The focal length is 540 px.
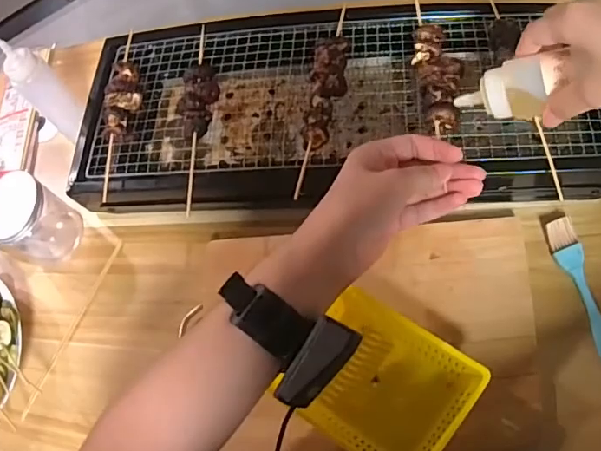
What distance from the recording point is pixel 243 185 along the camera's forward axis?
1.804 feet

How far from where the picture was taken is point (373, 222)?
40.0 cm

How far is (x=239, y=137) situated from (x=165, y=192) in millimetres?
114

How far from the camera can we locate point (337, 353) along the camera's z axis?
37.6 centimetres

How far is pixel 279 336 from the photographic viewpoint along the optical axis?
1.236 feet

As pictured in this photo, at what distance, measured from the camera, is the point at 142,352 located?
1.782 feet

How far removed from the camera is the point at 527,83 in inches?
15.07

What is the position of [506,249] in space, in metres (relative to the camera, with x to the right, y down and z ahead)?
(0.199, 0.024, 0.491)

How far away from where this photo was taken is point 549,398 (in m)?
0.44

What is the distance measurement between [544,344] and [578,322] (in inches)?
1.66

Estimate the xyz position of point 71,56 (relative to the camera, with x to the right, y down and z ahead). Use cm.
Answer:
(-35.5, -26.0, 74.5)

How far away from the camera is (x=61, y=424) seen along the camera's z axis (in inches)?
20.73

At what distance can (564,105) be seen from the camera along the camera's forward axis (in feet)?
1.19

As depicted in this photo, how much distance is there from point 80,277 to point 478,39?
1.721 ft

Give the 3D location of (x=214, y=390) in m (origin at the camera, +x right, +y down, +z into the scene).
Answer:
(-0.059, 0.114, 0.354)
